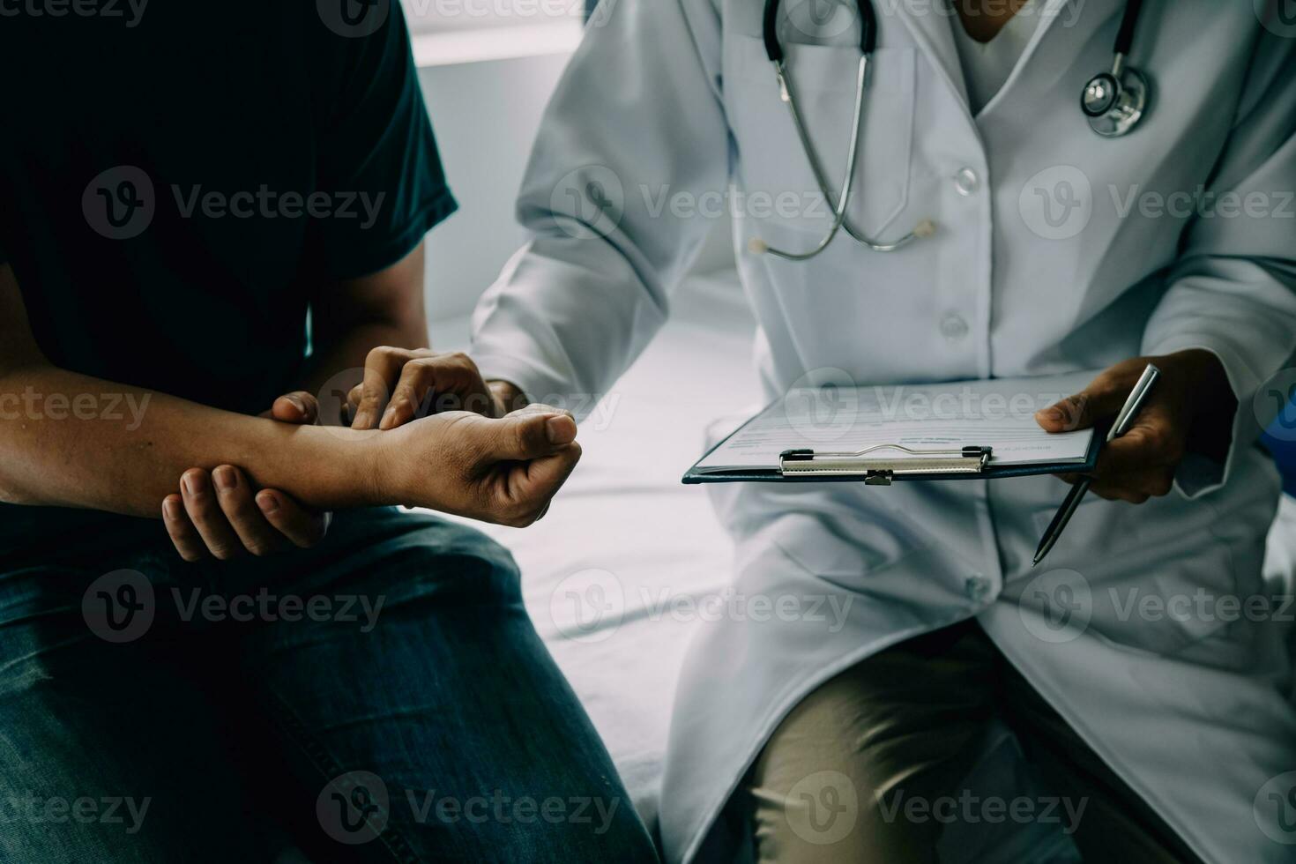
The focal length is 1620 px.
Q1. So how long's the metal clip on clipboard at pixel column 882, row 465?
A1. 4.4 in, roughly.

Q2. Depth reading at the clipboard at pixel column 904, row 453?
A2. I'd estimate 35.3 in.

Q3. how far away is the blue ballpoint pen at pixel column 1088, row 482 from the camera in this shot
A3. About 36.7 in from the camera.

